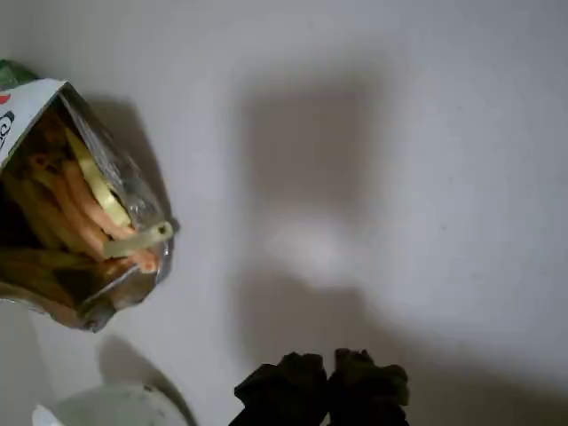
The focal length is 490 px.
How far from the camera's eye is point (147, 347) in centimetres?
25.0

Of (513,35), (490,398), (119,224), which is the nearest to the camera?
(513,35)

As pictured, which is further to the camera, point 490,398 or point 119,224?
point 119,224

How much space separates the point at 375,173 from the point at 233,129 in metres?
0.054

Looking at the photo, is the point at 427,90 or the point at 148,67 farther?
the point at 148,67

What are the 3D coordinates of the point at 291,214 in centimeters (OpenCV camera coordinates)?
(-0.9, 0.1, 16.0)

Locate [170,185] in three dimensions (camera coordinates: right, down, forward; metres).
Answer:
(-0.060, -0.010, 0.191)

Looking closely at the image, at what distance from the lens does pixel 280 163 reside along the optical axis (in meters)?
0.156

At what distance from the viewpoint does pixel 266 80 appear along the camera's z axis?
0.149m

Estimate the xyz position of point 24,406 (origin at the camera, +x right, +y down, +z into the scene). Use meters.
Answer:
(-0.282, 0.187, 0.341)

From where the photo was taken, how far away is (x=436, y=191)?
0.129 meters

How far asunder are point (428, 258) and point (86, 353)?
29.1 cm

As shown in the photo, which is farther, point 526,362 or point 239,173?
point 239,173

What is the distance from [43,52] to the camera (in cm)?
23.6

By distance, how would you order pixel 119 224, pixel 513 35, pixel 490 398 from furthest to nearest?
pixel 119 224 → pixel 490 398 → pixel 513 35

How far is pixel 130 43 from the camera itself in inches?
7.17

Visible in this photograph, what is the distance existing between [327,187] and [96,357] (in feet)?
0.839

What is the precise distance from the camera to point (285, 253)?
0.167 metres

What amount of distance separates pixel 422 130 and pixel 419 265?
3.9cm

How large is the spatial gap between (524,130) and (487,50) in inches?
0.86

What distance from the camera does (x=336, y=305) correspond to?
0.161 metres

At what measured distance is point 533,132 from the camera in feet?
0.355

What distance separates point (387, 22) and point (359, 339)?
0.101 metres
